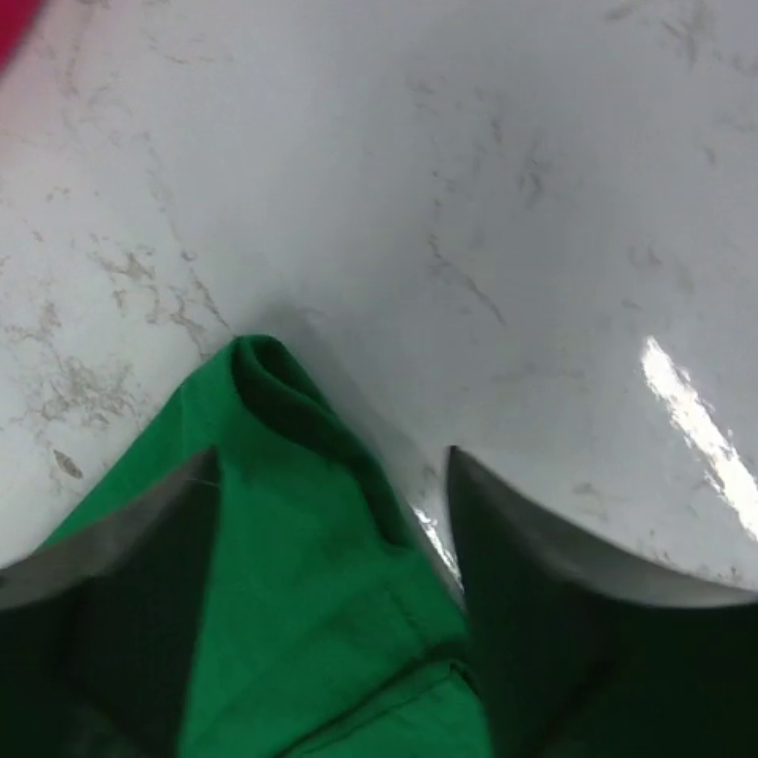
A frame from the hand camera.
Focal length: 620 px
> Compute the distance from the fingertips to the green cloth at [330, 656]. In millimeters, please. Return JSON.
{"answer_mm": 72}
